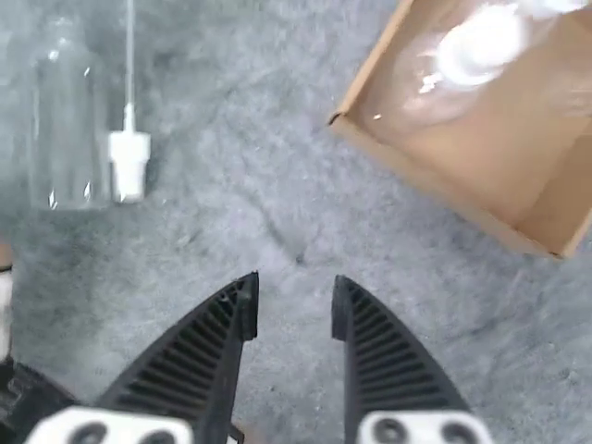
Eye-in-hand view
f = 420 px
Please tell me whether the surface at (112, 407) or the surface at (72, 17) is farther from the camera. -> The surface at (72, 17)
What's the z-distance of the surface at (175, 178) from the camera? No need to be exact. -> Approximately 26 centimetres
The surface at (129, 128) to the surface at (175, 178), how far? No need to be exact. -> Approximately 4 centimetres
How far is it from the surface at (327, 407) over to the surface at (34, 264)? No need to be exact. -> Approximately 21 centimetres
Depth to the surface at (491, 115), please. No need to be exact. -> Approximately 27 centimetres
